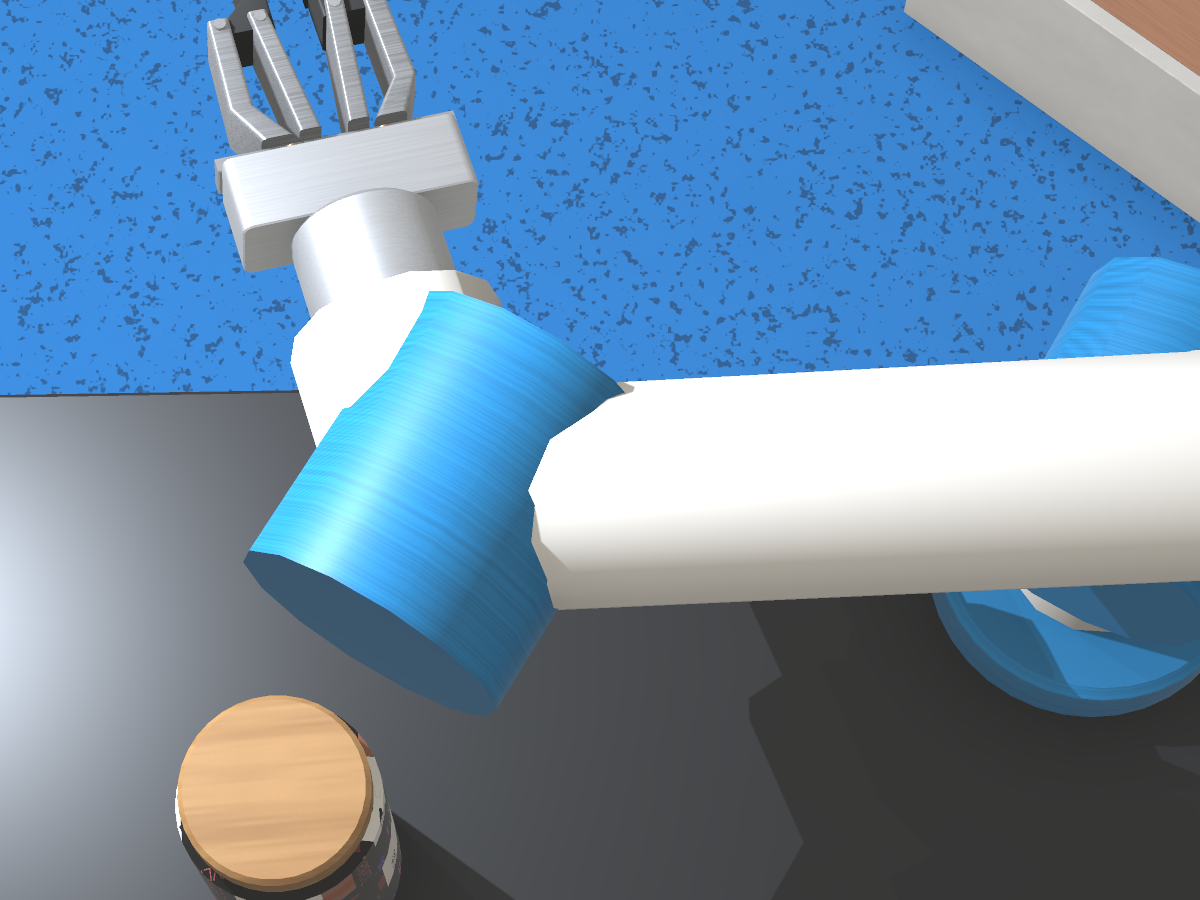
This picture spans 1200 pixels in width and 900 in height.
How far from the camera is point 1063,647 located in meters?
1.17

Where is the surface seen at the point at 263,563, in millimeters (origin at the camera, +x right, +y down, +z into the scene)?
(-111, 38, 961)

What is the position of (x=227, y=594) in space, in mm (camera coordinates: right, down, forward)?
(-155, 60, 1209)

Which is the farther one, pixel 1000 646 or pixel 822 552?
pixel 1000 646

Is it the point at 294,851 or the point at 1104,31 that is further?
the point at 1104,31

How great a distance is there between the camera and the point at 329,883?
41.14 inches

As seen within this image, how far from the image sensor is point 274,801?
1.04m

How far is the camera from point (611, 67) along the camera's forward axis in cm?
213.2

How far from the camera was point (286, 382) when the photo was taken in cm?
204.7

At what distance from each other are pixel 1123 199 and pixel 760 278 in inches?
10.66

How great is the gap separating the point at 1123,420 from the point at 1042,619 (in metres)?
0.26

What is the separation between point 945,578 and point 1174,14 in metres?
1.28

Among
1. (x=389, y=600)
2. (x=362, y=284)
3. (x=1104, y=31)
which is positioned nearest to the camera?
(x=389, y=600)

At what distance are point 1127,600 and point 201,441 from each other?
1.323ft

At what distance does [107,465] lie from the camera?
4.026 ft

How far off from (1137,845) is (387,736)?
308mm

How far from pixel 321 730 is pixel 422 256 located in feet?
0.58

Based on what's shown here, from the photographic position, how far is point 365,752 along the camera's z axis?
1061mm

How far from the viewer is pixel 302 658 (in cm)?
120.0

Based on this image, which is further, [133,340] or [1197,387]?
[133,340]

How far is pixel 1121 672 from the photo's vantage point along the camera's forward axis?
116.4 cm

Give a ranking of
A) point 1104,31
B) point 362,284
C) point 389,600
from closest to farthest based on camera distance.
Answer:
point 389,600 < point 362,284 < point 1104,31

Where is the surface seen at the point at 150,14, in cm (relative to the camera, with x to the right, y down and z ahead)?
(-33.1, -32.1, 214.4)
